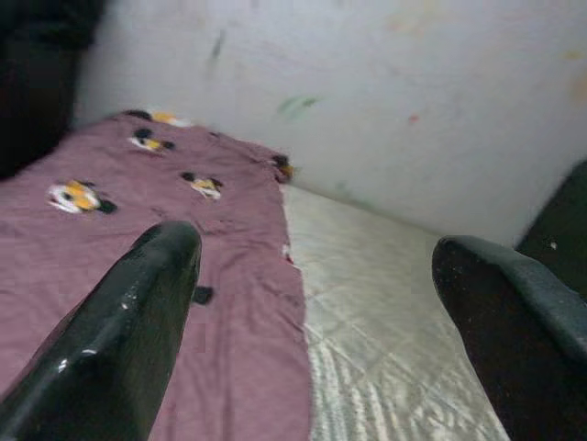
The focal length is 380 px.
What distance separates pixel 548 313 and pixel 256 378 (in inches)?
20.95

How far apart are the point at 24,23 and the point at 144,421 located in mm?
1051

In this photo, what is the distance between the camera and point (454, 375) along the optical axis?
770 millimetres

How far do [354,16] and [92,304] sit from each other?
132.9 cm

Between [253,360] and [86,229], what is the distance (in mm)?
407

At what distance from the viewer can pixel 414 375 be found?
72.0 centimetres

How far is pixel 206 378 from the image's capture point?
1.669ft

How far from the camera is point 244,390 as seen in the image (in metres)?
0.52

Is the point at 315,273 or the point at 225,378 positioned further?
the point at 315,273

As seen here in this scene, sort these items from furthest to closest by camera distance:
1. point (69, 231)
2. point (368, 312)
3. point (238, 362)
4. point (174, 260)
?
point (368, 312)
point (69, 231)
point (238, 362)
point (174, 260)

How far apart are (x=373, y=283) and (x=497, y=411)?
3.034 feet

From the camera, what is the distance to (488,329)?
0.08 m

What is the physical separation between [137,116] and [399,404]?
1090 millimetres

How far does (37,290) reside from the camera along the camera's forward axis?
0.54 m

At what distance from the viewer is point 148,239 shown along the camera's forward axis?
8.4 centimetres

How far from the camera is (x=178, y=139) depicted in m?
1.17

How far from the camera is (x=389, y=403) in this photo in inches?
24.84

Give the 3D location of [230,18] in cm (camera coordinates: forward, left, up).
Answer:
(116.0, 20.8, 63.6)

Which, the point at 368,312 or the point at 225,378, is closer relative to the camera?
the point at 225,378

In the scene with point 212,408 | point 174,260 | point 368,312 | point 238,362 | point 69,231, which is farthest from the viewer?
point 368,312

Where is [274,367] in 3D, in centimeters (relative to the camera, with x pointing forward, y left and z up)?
(57.4, 3.5, -22.2)

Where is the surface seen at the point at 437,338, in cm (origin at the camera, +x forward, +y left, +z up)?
(86.4, -32.6, -26.8)

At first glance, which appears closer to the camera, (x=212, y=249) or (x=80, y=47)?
(x=212, y=249)
